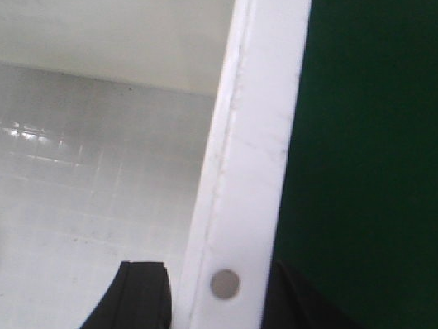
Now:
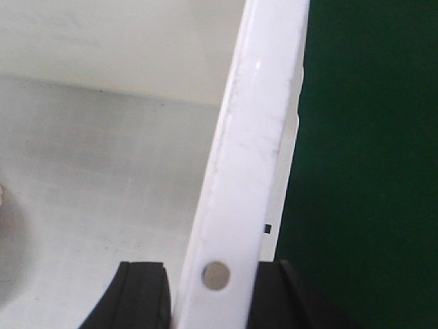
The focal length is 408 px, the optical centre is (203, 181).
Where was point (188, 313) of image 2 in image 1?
moved
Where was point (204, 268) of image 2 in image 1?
moved
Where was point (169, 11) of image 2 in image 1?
out of view
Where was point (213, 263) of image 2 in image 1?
moved
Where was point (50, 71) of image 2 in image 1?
[10, 57]
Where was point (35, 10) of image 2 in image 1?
out of view
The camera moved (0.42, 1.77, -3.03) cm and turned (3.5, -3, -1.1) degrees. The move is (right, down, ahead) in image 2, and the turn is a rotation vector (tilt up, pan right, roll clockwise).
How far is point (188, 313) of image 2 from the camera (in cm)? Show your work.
In image 1: it moved, so can't triangulate
Estimated depth ≈ 8.4 cm
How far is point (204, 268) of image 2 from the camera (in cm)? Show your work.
In image 1: it moved, so can't triangulate
Estimated depth ≈ 8.6 cm
